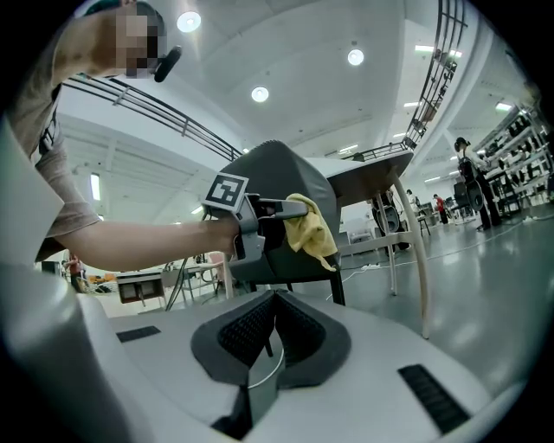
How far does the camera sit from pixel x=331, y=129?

approximately 5.730 metres

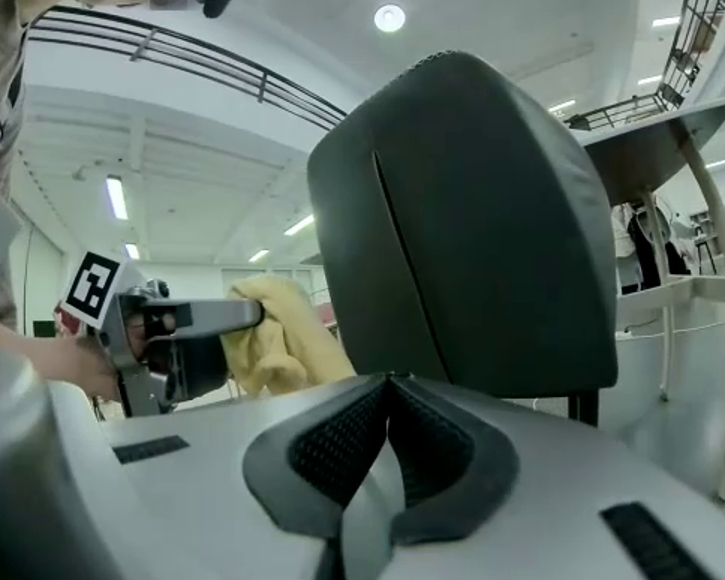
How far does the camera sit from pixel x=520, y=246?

approximately 0.171 metres

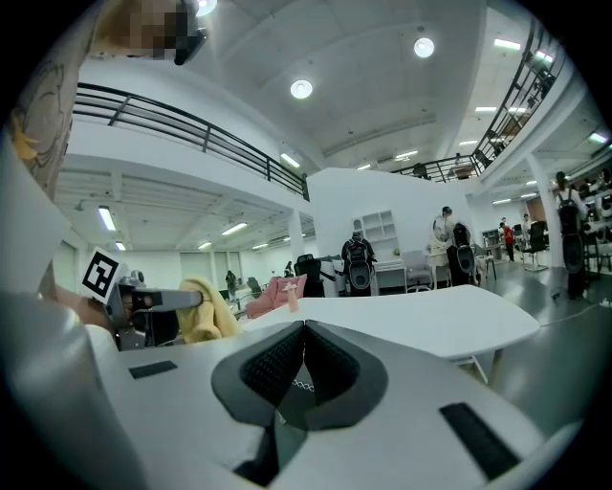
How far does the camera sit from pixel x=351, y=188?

approximately 3.539 metres

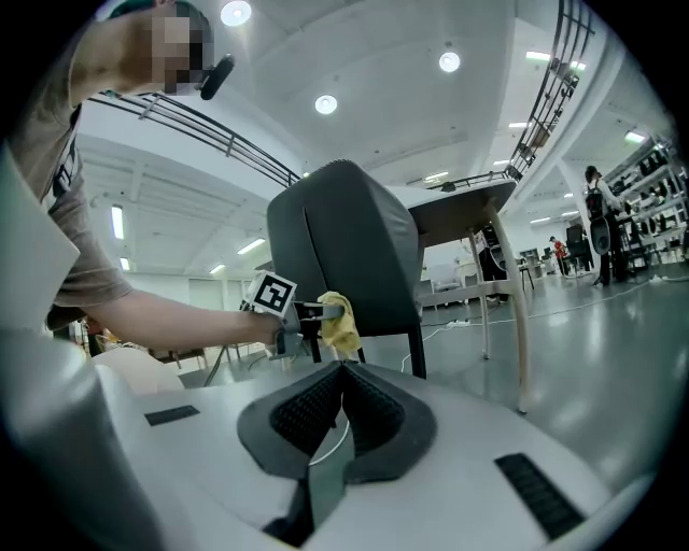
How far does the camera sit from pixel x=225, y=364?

approximately 1.518 metres

